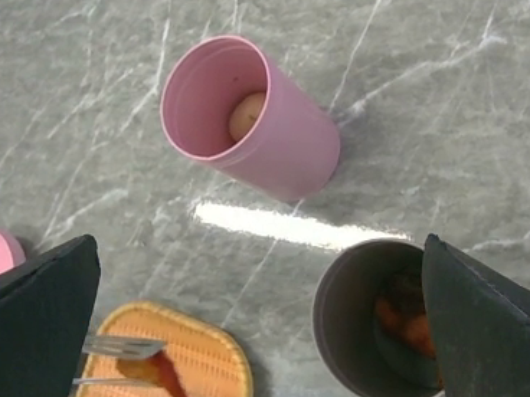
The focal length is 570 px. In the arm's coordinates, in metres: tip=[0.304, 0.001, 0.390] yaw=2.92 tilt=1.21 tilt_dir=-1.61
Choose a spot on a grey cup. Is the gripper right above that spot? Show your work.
Grey cup: at (396, 320)
Spot straight below the gripper: (468, 318)
Error right in the image ≈ -0.055 m
Error up in the image ≈ -0.001 m
Image right, in the arm's axes = (cos(yaw), sin(yaw)) = (cos(2.92), sin(2.92)) = (-0.976, 0.220)
Image up, in the arm's axes = (-sin(yaw), cos(yaw)) = (-0.220, -0.976)
Move = error right × image right + error up × image up = -0.055 × (-0.976, 0.220) + (-0.001) × (-0.220, -0.976) = (0.054, -0.011) m
Target = tip + move = (0.304, 0.001) + (0.054, -0.011) = (0.358, -0.010) m
Distance to move = √(0.054² + (-0.011)²) = 0.055 m
Lined up (within 0.02 m)? 0.055 ≥ 0.02, so no
